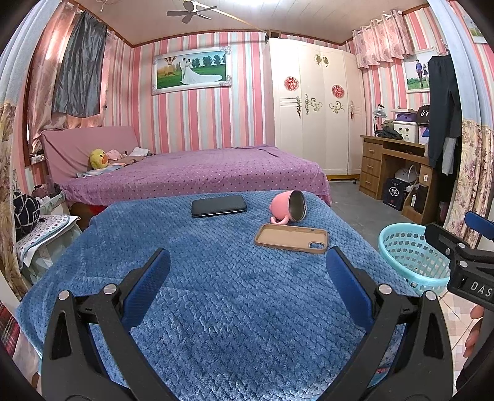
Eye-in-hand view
Give the position of the pink mug in the camera frame (x right, y down, z forward), in cm.
(9.2, 2.4, 42.9)
xyz of the black phone relative to the camera, in cm, axes x right, y down, z forward.
(-7.0, 2.5, 53.8)
